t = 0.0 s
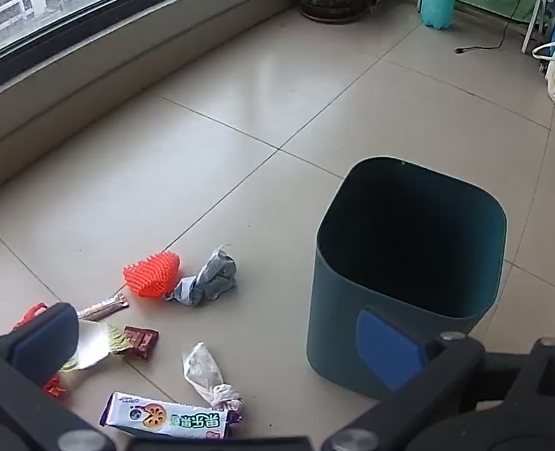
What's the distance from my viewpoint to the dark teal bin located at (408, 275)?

The dark teal bin located at (408, 275) sits 64.3 centimetres from the camera.

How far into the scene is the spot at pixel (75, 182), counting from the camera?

The spot at pixel (75, 182) has a depth from the camera of 90.1 centimetres.

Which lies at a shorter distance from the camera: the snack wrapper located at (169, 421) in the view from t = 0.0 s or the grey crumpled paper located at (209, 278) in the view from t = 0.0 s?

From the camera's viewpoint, the closer of the snack wrapper located at (169, 421) in the view from t = 0.0 s and the grey crumpled paper located at (209, 278) in the view from t = 0.0 s is the snack wrapper.

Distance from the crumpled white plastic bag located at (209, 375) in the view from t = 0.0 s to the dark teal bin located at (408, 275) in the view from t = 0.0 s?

The distance of the dark teal bin located at (408, 275) in the view from t = 0.0 s from the crumpled white plastic bag located at (209, 375) in the view from t = 0.0 s is about 31.5 centimetres.

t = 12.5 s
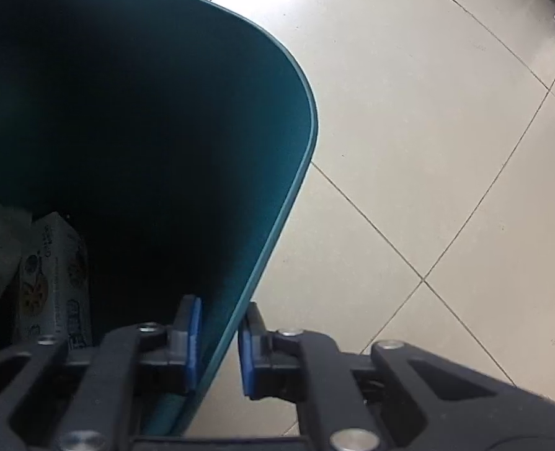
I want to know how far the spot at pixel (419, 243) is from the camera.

The distance between the camera and the spot at pixel (419, 243) comes out to 48.1 centimetres.

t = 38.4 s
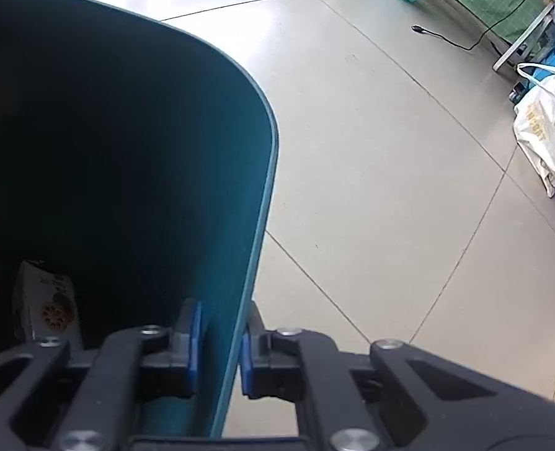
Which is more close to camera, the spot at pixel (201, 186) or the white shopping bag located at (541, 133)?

Of the white shopping bag located at (541, 133) and the spot at pixel (201, 186), the one nearer the lens is the spot at pixel (201, 186).

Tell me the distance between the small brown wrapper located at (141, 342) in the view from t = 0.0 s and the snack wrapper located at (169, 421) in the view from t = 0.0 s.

From the small brown wrapper located at (141, 342) in the view from t = 0.0 s to the snack wrapper located at (169, 421) in the view from t = 0.0 s it is 14.7 centimetres.

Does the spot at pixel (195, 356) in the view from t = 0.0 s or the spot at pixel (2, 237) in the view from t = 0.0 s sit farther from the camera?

Ranking the spot at pixel (195, 356) in the view from t = 0.0 s and the spot at pixel (2, 237) in the view from t = 0.0 s by depth, the farther comes out as the spot at pixel (2, 237) in the view from t = 0.0 s.

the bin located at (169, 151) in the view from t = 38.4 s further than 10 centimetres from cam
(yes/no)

yes

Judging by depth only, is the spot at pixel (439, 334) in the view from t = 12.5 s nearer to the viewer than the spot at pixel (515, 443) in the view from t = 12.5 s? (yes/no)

no

